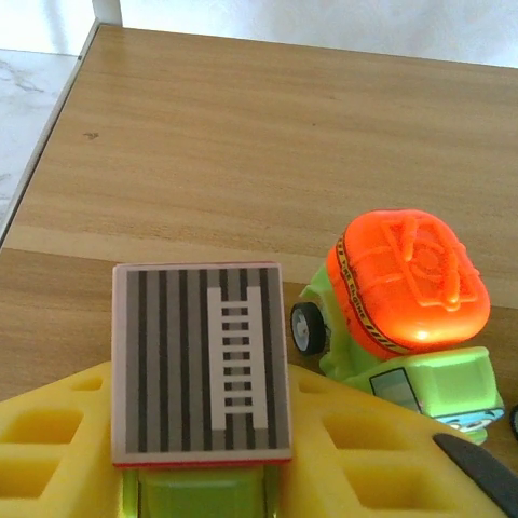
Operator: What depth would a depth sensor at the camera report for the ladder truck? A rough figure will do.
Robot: 6 cm
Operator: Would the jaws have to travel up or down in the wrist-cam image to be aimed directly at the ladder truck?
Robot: up
